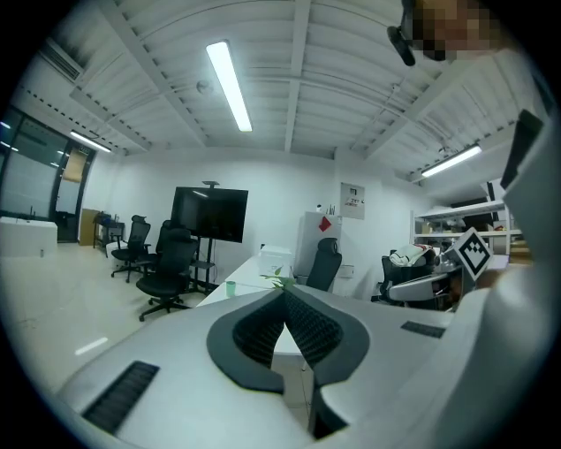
What's the camera depth reading for the cup @ (231, 286) in meters?
=> 0.78 metres
depth from camera for the surface at (251, 219)
Use meters.
=> 2.22 metres
Does the gap between the lens and the surface at (280, 344) exceed 0.81 metres?
=> No
what is distance between the surface at (257, 157) and the cup @ (231, 286)
Use meters.
=> 2.24 metres
